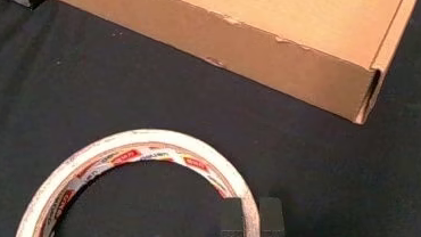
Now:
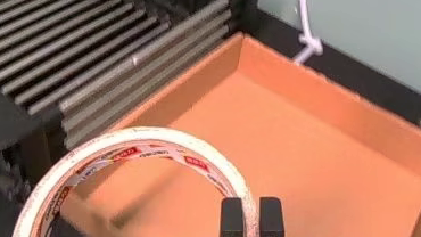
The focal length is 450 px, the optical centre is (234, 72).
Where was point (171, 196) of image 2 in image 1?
out of view
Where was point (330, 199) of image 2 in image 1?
out of view
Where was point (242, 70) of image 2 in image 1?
out of view
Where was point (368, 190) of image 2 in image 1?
out of view
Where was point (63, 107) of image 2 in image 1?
out of view
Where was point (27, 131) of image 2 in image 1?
out of view
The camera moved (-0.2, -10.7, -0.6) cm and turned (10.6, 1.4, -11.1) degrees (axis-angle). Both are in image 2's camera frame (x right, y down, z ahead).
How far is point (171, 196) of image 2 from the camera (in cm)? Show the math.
In image 1: out of view, so can't triangulate
Estimated depth ≈ 30.3 cm
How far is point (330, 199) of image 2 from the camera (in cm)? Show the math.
In image 1: out of view, so can't triangulate
Estimated depth ≈ 32.0 cm
